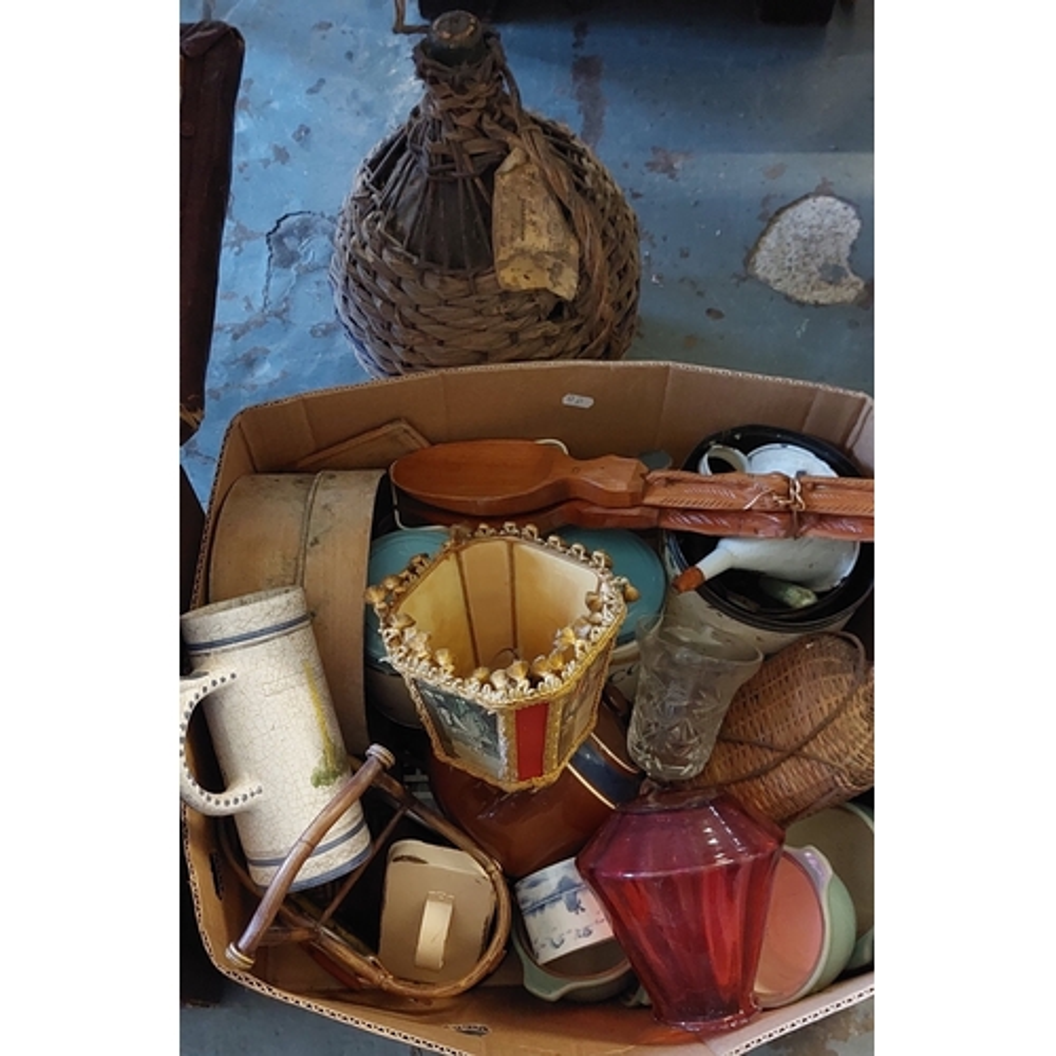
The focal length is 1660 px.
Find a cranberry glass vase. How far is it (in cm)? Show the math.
Location: (687, 900)
Edge pixels: (666, 788), (714, 1031)
Apparent size = √((714 − 666)² + (1031 − 788)²) = 248 px
Actual size ≈ 18.2 cm
Distance = focal length × actual size ÷ apparent size = 1660 × 18.2 ÷ 248 = 121.8 cm
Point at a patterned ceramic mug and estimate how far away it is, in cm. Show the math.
Location: (269, 733)
Edge pixels: (233, 598), (309, 885)
Apparent size = √((309 − 233)² + (885 − 598)²) = 297 px
Actual size ≈ 21.6 cm
Distance = focal length × actual size ÷ apparent size = 1660 × 21.6 ÷ 297 = 120.7 cm
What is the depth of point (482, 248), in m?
1.354
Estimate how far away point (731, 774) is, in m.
1.328
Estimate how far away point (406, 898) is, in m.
1.274
